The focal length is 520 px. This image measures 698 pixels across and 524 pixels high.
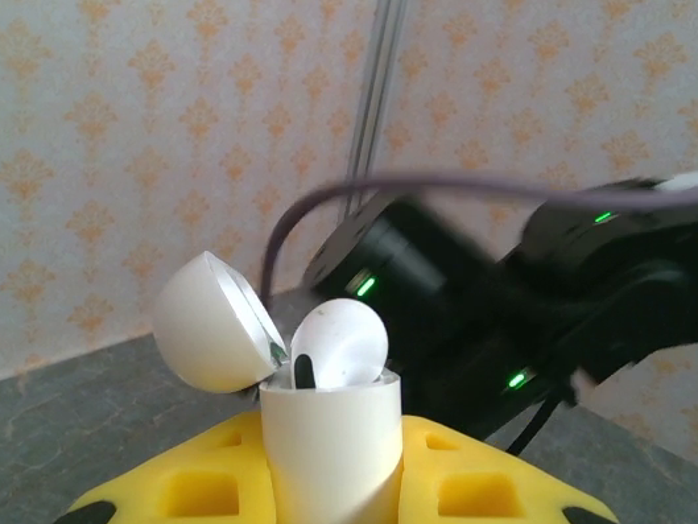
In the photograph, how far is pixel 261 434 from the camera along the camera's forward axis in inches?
3.14

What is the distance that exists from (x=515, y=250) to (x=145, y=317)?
586mm

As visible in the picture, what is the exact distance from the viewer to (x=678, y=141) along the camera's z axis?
0.656m

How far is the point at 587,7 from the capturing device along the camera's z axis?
0.689m

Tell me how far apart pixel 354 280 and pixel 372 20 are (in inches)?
29.75

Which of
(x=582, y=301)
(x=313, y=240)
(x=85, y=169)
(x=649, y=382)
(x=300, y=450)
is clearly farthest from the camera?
(x=313, y=240)

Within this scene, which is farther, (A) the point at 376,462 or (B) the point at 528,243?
(B) the point at 528,243

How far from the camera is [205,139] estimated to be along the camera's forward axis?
0.688 m

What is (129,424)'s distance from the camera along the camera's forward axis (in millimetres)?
537

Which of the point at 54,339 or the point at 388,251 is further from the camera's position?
the point at 54,339

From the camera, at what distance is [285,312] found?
82.5 cm

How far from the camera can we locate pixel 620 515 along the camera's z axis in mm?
556

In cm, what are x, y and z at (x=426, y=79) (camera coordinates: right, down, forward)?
(12.7, -29.8, 85.0)

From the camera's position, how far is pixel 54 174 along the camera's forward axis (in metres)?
0.552

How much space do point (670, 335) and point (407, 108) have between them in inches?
28.92

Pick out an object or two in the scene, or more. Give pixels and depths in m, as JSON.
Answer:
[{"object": "white charging case", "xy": [330, 465], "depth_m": 0.070}]

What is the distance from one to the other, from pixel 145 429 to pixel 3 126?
13.33 inches

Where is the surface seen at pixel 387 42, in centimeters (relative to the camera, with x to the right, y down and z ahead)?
(6.3, -36.4, 85.8)
